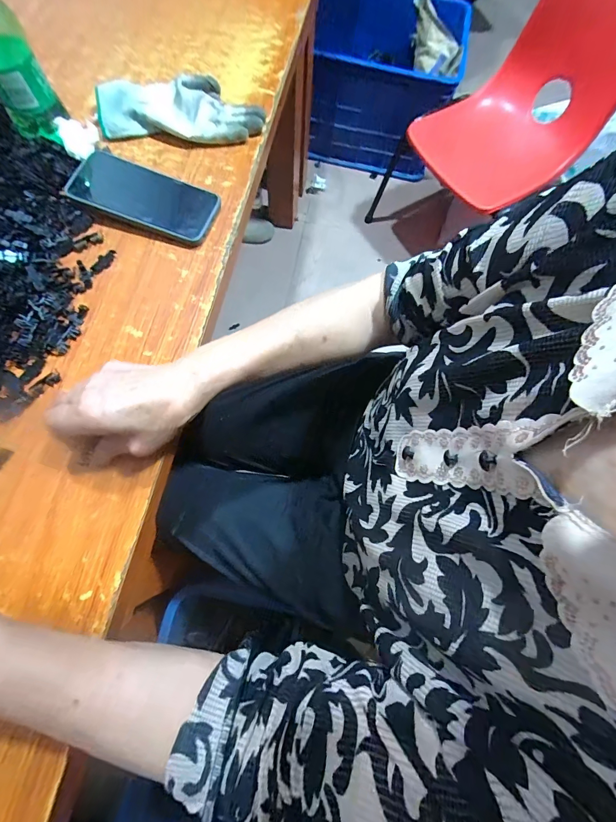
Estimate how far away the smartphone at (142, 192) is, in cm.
41.7
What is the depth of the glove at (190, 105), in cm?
45.7
